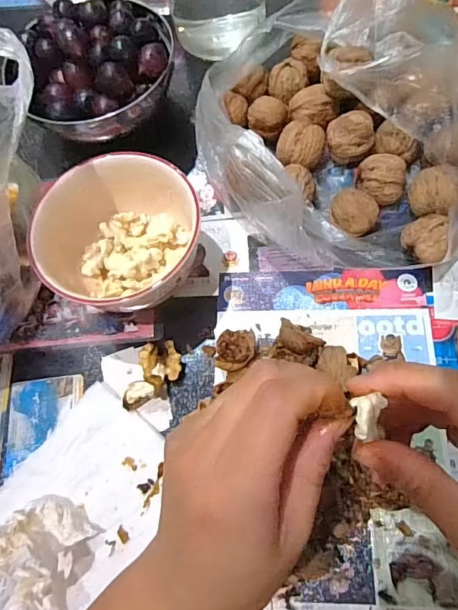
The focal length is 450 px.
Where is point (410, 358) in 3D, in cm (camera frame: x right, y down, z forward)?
(12.7, 3.7, 31.2)

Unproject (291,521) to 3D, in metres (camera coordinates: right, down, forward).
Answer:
(0.023, 0.079, 0.164)

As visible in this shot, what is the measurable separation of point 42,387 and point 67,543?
111 mm

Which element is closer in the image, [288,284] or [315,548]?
[315,548]

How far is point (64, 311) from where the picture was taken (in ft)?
1.17

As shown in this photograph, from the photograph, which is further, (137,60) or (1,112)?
(137,60)

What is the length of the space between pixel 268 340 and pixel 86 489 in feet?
0.52

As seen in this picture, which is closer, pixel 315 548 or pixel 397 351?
pixel 315 548

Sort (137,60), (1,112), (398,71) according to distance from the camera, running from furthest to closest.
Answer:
(137,60), (398,71), (1,112)

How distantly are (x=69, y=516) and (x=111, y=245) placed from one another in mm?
188

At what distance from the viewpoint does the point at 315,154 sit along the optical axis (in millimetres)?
355

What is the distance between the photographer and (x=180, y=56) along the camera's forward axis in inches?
17.81

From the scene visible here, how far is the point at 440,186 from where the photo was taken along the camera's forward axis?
1.050ft

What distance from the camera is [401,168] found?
334mm

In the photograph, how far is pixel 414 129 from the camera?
320 millimetres

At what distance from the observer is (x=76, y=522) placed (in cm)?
28.0

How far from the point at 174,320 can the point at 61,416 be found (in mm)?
105

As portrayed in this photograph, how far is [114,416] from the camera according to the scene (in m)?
0.32

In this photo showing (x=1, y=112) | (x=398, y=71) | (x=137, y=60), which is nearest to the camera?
(x=1, y=112)

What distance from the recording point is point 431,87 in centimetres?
30.9

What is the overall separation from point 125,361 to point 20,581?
0.475ft

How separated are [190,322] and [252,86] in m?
0.21

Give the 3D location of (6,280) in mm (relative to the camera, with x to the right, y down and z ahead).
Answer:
(-142, -15, 293)
